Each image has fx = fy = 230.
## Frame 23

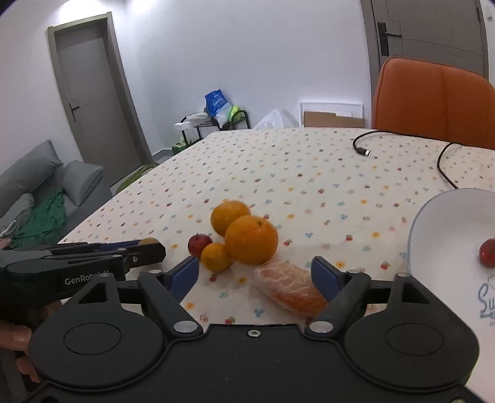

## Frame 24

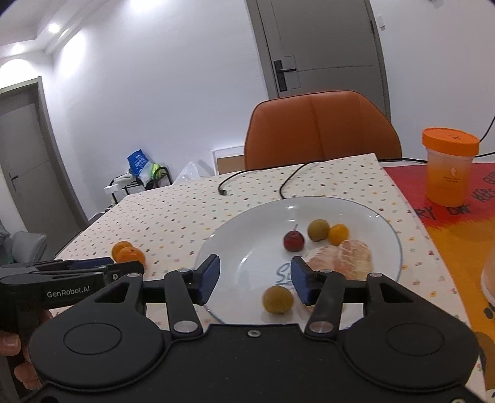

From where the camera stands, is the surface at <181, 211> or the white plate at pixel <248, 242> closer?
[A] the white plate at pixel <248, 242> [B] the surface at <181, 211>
[A] the white plate at pixel <248, 242>
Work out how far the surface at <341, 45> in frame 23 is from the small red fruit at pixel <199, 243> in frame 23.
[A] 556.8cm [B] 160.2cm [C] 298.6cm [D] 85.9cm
[B] 160.2cm
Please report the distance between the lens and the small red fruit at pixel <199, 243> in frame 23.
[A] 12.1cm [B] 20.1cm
[B] 20.1cm
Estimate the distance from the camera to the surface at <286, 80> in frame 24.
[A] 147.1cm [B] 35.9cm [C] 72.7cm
[A] 147.1cm
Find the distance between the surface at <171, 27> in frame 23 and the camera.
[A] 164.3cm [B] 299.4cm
[A] 164.3cm
